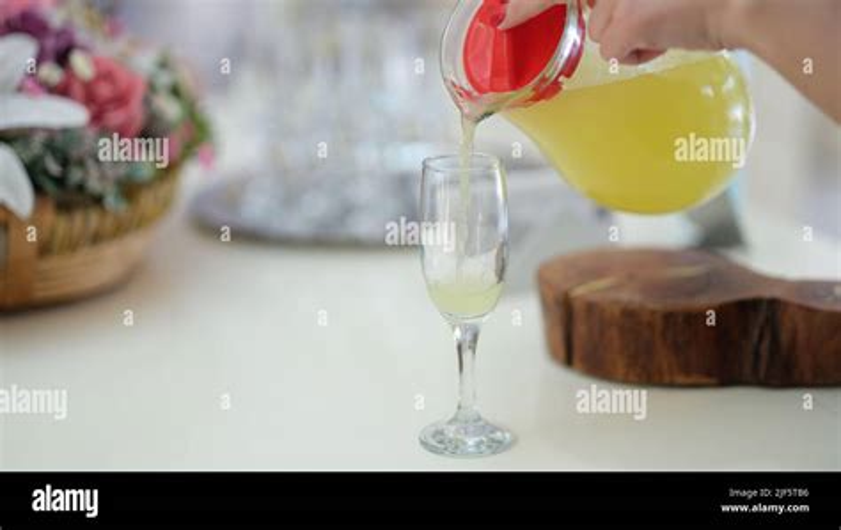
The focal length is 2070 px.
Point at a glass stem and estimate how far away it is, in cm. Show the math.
Pixel: (465, 371)
Opposite edges: (463, 323), (467, 420)
Size in pixels = sqrt((467 - 463)**2 + (420 - 323)**2) = 97 px
Real size ~ 6.2 cm
Depth = focal length * real size / size in pixels = 2070 * 6.2 / 97 = 132.3 cm
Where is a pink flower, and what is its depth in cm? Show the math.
Pixel: (109, 96)
Opposite edges: (68, 70), (142, 119)
Size in pixels = sqrt((142 - 68)**2 + (119 - 70)**2) = 89 px
Real size ~ 6.7 cm
Depth = focal length * real size / size in pixels = 2070 * 6.7 / 89 = 155.8 cm
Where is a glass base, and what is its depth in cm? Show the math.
Pixel: (465, 436)
Opposite edges: (421, 436), (513, 438)
Size in pixels = sqrt((513 - 421)**2 + (438 - 436)**2) = 92 px
Real size ~ 5.8 cm
Depth = focal length * real size / size in pixels = 2070 * 5.8 / 92 = 130.5 cm
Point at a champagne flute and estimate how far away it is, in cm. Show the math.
Pixel: (463, 282)
Opposite edges: (463, 158), (467, 456)
Size in pixels = sqrt((467 - 463)**2 + (456 - 158)**2) = 298 px
Real size ~ 18.5 cm
Depth = focal length * real size / size in pixels = 2070 * 18.5 / 298 = 128.5 cm
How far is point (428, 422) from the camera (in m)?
1.34
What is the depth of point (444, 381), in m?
1.42
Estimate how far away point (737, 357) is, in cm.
139.7
